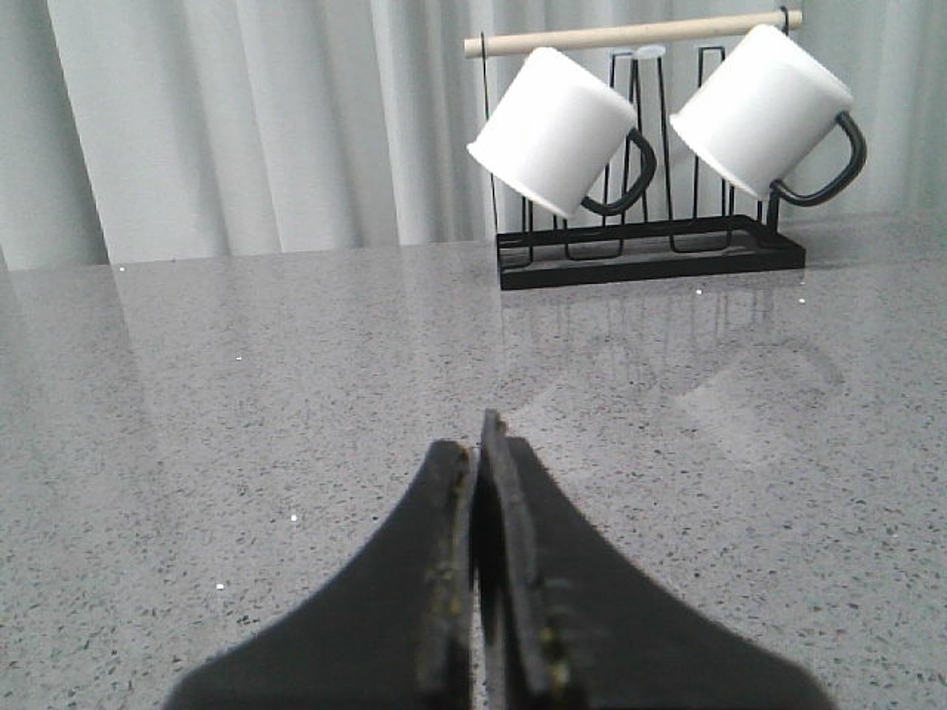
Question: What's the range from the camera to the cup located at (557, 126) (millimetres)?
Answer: 482 millimetres

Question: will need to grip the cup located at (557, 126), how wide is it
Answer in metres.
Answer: 0.086 metres

